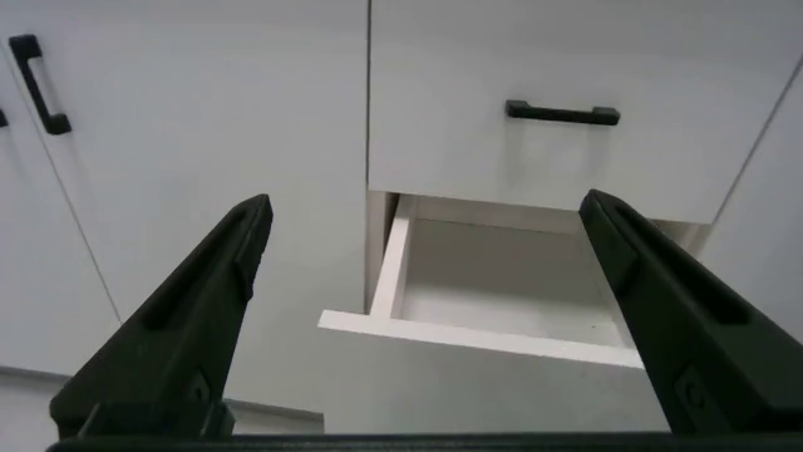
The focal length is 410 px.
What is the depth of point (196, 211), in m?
0.489
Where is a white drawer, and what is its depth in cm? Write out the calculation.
Pixel: (681, 62)
Edges: (370, 111), (771, 111)
Apparent size = 771 - 370 = 401 px
Physical size: about 35.7 cm
Distance from the camera = focal length * physical size / apparent size = 410 * 35.7 / 401 = 36.5 cm
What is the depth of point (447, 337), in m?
0.222
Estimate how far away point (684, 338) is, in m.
0.083
